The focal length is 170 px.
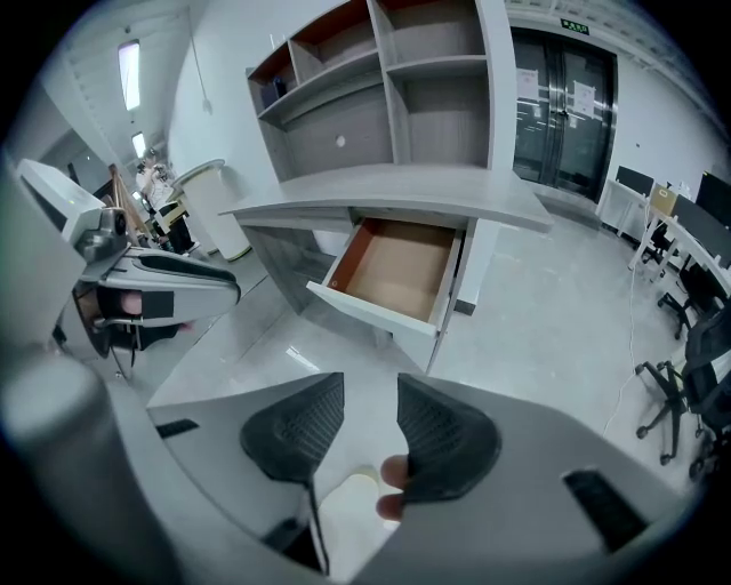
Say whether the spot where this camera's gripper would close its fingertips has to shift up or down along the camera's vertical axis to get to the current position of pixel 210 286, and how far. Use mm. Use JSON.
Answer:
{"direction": "up", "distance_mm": 57}

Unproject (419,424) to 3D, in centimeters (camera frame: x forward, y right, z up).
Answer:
(8.4, 2.9, -7.7)

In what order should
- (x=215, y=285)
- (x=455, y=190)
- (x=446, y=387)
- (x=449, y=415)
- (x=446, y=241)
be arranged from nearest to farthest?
(x=449, y=415) < (x=446, y=387) < (x=215, y=285) < (x=455, y=190) < (x=446, y=241)

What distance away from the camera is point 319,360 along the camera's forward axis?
2.651 feet

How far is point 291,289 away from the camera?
942 millimetres

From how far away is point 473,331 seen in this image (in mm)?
781

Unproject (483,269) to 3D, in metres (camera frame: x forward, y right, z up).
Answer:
(0.664, 0.495, 0.098)

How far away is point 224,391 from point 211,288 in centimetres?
109.0

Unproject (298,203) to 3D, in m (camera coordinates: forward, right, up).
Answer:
(0.287, -0.129, 0.162)

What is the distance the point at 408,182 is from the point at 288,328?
0.995 metres

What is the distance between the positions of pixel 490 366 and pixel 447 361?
0.670ft

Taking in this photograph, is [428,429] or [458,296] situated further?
[458,296]

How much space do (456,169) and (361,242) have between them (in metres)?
0.279

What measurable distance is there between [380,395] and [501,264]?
1.178 meters

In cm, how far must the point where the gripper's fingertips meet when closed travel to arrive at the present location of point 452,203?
18.7

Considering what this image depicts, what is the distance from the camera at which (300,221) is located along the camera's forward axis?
14.95 inches

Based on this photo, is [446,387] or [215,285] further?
[215,285]

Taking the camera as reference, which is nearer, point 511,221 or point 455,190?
point 511,221

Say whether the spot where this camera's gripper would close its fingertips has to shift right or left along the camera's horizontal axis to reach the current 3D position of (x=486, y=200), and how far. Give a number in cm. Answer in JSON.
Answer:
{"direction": "right", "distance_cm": 14.2}

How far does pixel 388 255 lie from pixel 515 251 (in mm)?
1420

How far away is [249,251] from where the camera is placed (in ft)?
4.112

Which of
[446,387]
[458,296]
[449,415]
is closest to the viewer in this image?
[449,415]

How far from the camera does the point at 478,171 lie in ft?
0.965

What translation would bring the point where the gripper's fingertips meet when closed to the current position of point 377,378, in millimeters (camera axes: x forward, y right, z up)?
(599, 45, -325)

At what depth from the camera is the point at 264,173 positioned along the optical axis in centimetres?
90.8

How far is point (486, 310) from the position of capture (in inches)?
33.30

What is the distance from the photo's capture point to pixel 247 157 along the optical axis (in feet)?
2.883
